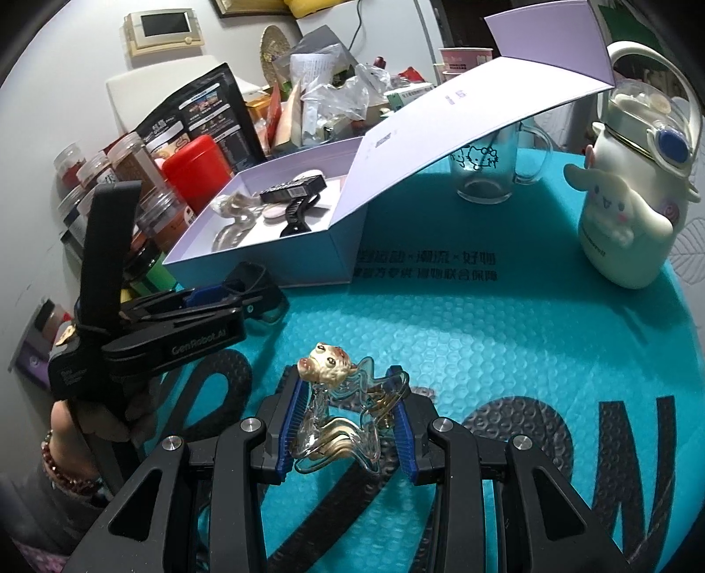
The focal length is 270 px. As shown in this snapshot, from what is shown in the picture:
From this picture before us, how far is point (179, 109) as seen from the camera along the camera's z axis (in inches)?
13.30

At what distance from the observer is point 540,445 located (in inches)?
4.30

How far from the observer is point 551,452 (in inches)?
4.08

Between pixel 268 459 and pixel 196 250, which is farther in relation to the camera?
pixel 196 250

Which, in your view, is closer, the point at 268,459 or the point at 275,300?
the point at 268,459

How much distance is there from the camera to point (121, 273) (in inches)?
4.03

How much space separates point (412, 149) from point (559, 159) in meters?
0.325

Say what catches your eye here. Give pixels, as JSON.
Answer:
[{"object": "glass mug", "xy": [489, 171]}, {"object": "white character kettle", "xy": [630, 211]}, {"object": "bear charm", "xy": [339, 411]}]

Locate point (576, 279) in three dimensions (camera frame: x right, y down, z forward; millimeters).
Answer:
(188, -18, 163)

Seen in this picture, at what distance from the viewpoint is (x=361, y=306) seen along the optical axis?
0.698 ft

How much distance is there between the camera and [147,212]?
29.7 centimetres

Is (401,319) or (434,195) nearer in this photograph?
(401,319)

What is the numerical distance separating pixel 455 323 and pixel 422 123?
0.165 m

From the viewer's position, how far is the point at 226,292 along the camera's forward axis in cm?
22.1

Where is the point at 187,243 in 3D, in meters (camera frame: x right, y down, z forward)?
(-0.209, -0.075, 0.305)

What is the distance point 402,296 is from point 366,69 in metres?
0.473

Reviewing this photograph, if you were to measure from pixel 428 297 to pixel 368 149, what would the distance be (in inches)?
6.42

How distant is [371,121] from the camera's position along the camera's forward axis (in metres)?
0.468
